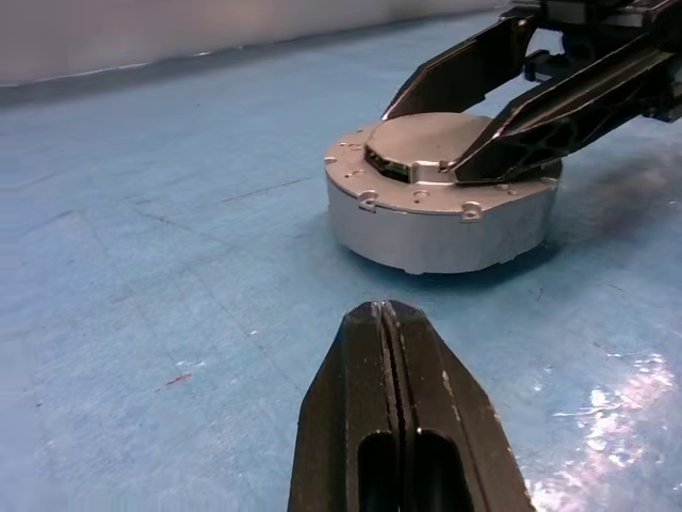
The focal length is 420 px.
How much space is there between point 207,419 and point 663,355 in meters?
0.145

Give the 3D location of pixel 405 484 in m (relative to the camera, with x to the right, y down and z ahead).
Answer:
(0.010, 0.034, 0.063)

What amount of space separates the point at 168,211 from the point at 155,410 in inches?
5.03

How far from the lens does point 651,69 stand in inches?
5.27

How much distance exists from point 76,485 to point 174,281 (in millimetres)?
85

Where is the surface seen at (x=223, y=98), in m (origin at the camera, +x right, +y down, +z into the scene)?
(-0.113, -0.152, 0.402)

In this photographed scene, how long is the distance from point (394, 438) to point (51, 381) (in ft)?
0.424

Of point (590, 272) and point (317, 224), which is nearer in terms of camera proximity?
point (590, 272)

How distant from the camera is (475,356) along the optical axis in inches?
5.36

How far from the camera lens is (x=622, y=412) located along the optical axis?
0.392 ft

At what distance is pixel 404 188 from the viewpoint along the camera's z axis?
151 millimetres

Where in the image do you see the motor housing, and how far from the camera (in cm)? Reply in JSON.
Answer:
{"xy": [426, 228], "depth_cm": 14.1}

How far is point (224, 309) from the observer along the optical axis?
0.162 meters

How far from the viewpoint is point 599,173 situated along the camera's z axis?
9.45 inches

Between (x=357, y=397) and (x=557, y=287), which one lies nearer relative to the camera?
(x=357, y=397)

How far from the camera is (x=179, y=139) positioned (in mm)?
317

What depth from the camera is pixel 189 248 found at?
198 mm

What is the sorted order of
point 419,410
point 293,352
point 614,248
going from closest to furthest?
point 419,410 < point 293,352 < point 614,248
